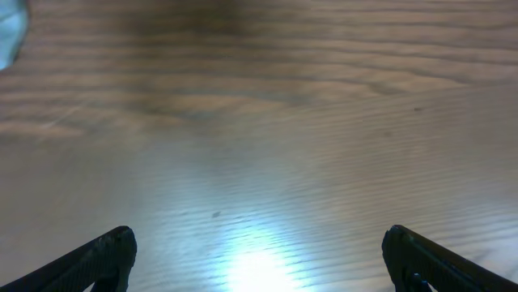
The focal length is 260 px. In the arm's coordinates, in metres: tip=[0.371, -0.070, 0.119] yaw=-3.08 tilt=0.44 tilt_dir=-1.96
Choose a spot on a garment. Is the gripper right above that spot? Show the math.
Garment: pixel (11, 47)
Spot straight below the gripper: (229, 176)
Error right in the image ≈ -0.150 m
Error up in the image ≈ 0.094 m
Image right, in the arm's axes = (cos(yaw), sin(yaw)) = (cos(-3.08), sin(-3.08)) = (-0.998, -0.062)
Image up, in the arm's axes = (-sin(yaw), cos(yaw)) = (0.062, -0.998)
Move = error right × image right + error up × image up = -0.150 × (-0.998, -0.062) + 0.094 × (0.062, -0.998) = (0.156, -0.085) m
New position = tip + move = (0.371, -0.070) + (0.156, -0.085) = (0.527, -0.155) m
Distance to move = √(0.156² + (-0.085)²) = 0.178 m
Lined up (within 0.02 m)? 0.178 ≥ 0.02, so no
